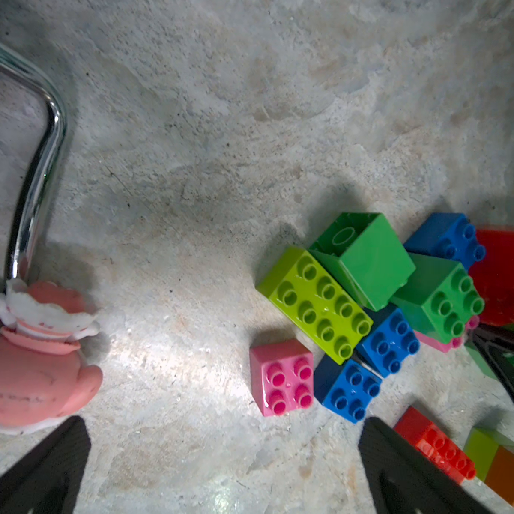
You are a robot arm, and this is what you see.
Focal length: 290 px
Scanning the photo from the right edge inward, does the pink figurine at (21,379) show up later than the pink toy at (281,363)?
Yes.

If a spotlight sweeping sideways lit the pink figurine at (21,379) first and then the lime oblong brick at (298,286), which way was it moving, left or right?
Right.

